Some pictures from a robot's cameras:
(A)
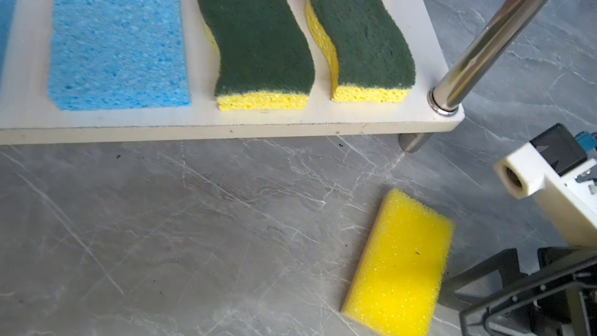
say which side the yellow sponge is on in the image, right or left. right
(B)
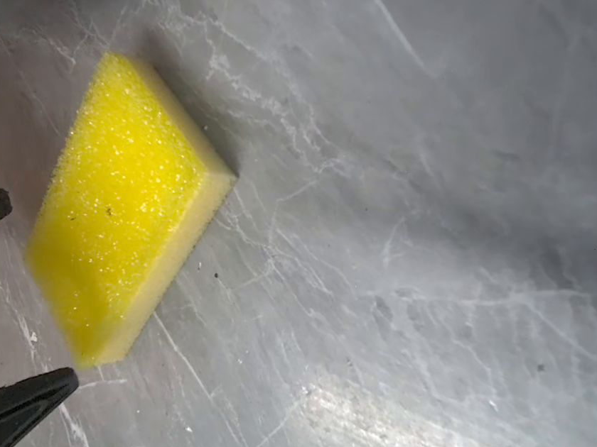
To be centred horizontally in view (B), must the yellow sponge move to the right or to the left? right
